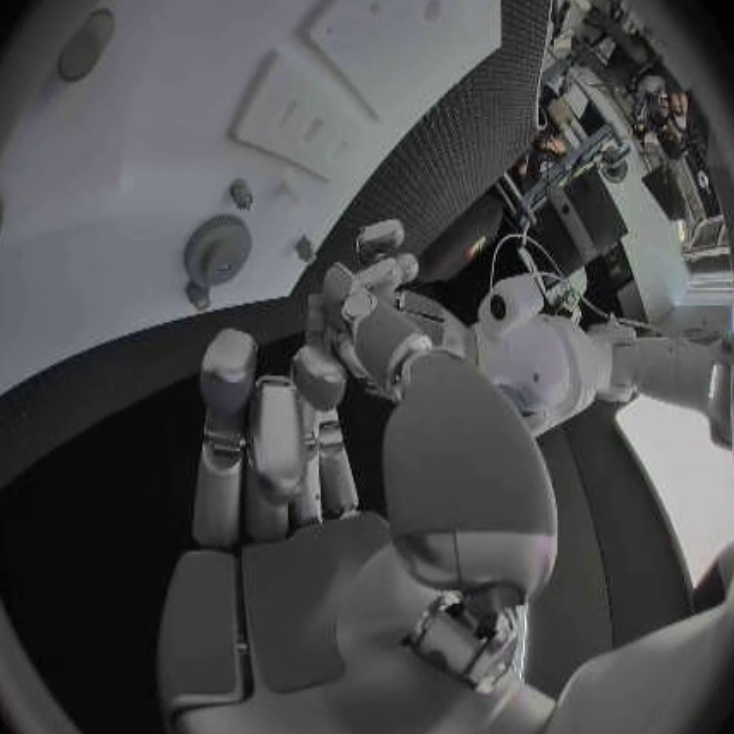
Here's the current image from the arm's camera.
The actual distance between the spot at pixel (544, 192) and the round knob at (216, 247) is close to 135 cm.
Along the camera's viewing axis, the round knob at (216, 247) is 15 cm out.
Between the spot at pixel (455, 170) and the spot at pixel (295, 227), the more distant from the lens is the spot at pixel (455, 170).
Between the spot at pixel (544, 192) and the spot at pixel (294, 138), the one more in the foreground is the spot at pixel (294, 138).
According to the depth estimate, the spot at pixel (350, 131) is 16 cm from the camera.
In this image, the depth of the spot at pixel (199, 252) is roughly 15 cm.
